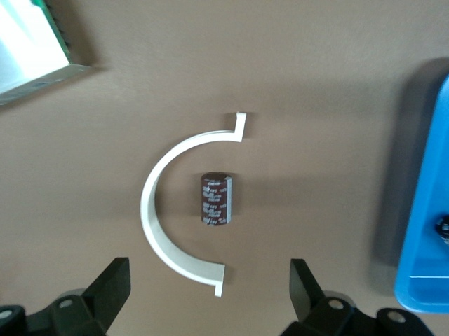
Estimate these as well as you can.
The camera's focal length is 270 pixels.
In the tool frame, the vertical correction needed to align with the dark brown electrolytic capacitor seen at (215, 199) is 1.1 in up.
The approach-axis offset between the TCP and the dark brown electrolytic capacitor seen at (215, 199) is 3.8 in.
